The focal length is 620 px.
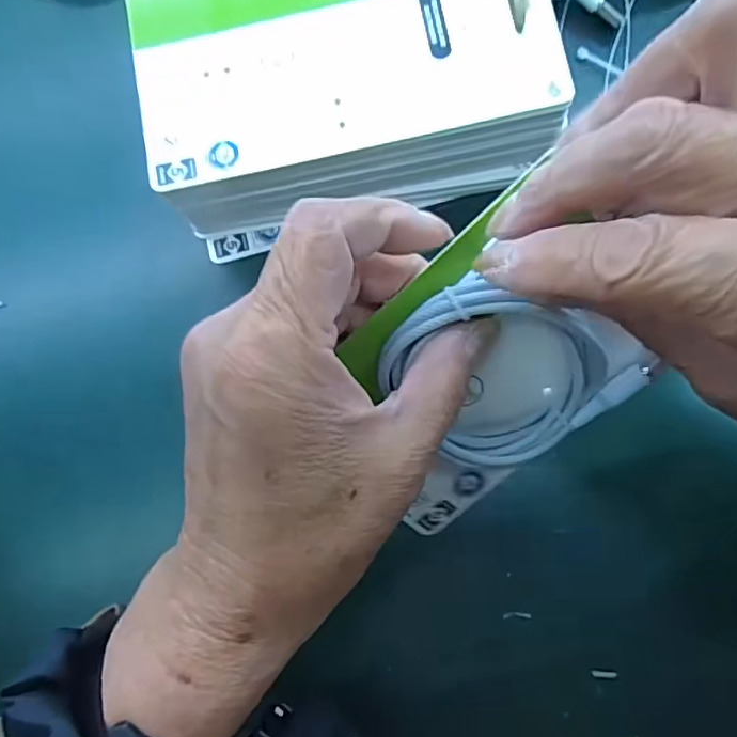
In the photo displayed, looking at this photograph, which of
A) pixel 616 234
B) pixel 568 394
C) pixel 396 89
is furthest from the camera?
pixel 396 89

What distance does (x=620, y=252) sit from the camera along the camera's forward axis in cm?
15.2

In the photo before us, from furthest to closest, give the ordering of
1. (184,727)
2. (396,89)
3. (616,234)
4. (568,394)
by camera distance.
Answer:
(396,89)
(568,394)
(184,727)
(616,234)

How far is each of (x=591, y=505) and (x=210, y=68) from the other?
0.25 metres

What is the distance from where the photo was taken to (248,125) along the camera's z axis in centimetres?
26.9

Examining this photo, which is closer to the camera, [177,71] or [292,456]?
[292,456]

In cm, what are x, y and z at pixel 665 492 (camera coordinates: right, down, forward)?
(13.3, 5.6, 27.1)

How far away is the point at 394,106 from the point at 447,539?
0.625 feet

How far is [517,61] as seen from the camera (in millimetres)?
267

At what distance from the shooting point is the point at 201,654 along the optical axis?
7.16 inches

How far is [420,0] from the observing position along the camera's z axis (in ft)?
0.90

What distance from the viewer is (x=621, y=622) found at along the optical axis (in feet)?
0.86

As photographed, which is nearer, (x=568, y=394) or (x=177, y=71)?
(x=568, y=394)

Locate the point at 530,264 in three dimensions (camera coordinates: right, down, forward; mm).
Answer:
(45, -28, 171)

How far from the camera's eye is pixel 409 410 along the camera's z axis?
0.19 m

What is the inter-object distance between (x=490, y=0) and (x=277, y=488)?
22.8cm

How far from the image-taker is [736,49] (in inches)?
5.68

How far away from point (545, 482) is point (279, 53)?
221 millimetres

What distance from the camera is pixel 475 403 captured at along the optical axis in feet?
0.80

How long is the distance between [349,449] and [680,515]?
6.90 inches

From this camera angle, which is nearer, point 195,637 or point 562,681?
point 195,637

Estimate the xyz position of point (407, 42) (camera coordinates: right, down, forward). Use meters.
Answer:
(0.017, -0.137, 0.270)

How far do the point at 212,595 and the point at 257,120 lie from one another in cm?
19.3
